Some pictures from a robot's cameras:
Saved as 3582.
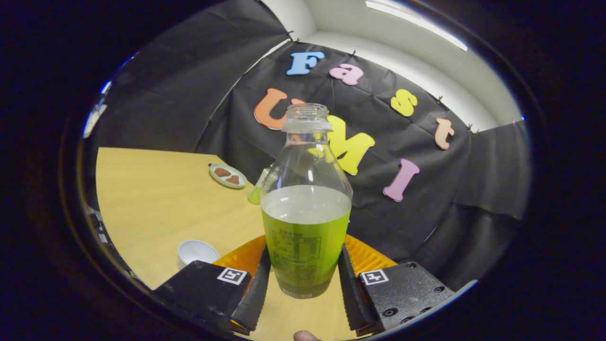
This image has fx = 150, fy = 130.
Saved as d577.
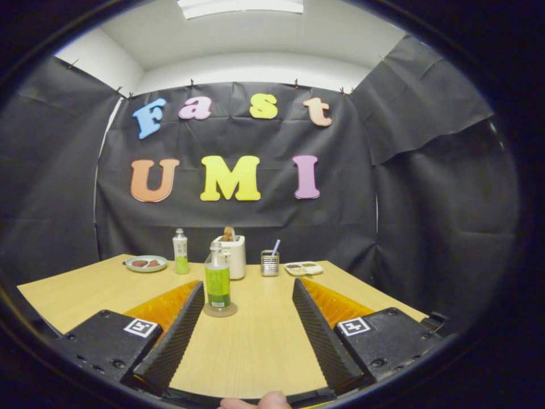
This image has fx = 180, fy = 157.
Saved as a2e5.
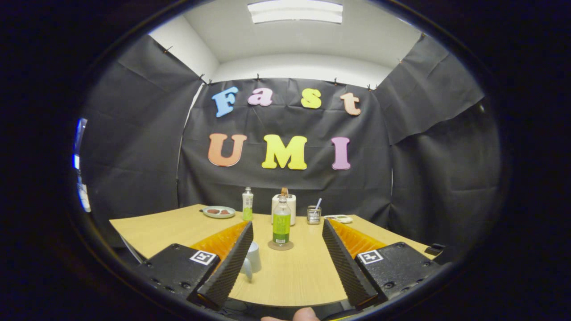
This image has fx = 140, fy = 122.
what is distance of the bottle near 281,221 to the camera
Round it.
42cm
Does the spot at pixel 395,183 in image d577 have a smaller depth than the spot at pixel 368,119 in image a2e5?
yes
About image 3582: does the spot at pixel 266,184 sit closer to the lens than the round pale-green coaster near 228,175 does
yes
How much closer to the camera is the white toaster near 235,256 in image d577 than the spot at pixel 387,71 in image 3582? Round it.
16cm
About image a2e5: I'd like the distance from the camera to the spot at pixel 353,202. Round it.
93cm
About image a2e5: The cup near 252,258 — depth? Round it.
24cm
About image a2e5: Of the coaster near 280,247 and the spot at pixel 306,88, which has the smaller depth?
the coaster near 280,247
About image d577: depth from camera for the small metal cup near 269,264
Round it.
65cm
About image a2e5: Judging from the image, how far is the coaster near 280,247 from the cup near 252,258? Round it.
18cm
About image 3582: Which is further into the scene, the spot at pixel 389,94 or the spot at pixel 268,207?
the spot at pixel 389,94
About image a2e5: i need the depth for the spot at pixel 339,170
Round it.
99cm
